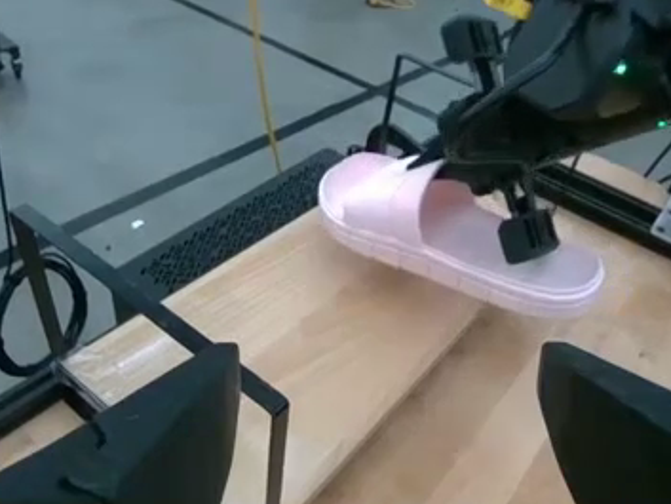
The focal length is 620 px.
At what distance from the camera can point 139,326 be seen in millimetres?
466

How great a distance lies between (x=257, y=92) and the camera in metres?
2.789

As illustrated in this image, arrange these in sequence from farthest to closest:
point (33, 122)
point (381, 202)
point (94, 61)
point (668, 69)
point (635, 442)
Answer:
point (94, 61)
point (33, 122)
point (381, 202)
point (668, 69)
point (635, 442)

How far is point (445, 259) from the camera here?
467 mm

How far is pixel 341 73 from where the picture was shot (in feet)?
10.159

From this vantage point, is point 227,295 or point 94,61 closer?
point 227,295

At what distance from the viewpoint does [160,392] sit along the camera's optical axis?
0.083m

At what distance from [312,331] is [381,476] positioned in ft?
0.397

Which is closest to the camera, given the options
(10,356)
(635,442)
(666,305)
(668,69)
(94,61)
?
(635,442)

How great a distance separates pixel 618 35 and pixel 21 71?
9.322 ft

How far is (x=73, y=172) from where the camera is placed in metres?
2.139

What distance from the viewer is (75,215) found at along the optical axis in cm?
195.7

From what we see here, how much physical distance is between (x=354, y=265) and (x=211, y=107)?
7.301ft

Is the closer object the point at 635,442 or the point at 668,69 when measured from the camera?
the point at 635,442

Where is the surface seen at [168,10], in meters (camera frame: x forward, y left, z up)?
(3.416, 0.919, 1.327)

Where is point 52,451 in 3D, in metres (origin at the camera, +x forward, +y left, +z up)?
(0.066, 0.031, -0.022)

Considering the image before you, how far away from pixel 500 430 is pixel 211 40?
119.97 inches

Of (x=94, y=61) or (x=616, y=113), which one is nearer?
(x=616, y=113)

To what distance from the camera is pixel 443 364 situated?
53.9 cm

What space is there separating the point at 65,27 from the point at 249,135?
4.280ft

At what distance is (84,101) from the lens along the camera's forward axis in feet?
8.280

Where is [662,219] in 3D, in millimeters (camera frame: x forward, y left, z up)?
(738, -396, 39)

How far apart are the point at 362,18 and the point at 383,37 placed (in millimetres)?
302
